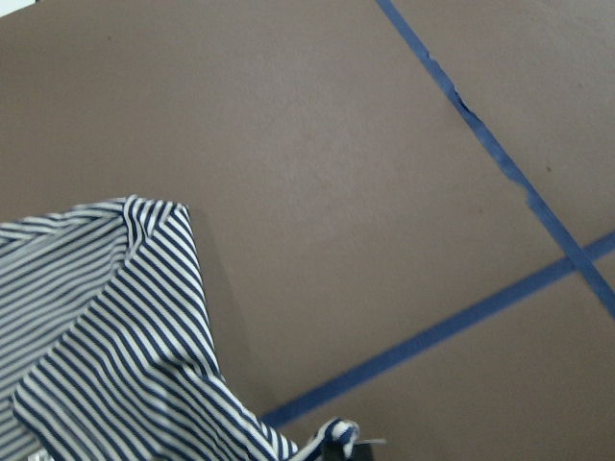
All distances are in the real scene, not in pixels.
how far is it the point at column 219, row 388 to the point at column 313, row 297 3.0 inches.
Can you tell if the point at column 69, row 428 is more than 5.1 inches away from the camera? Yes.
What's the depth of the point at column 313, row 297 in this frame? 10.7 inches.
Distance from camera to the point at column 50, row 74: does it exceed 11 inches? Yes.
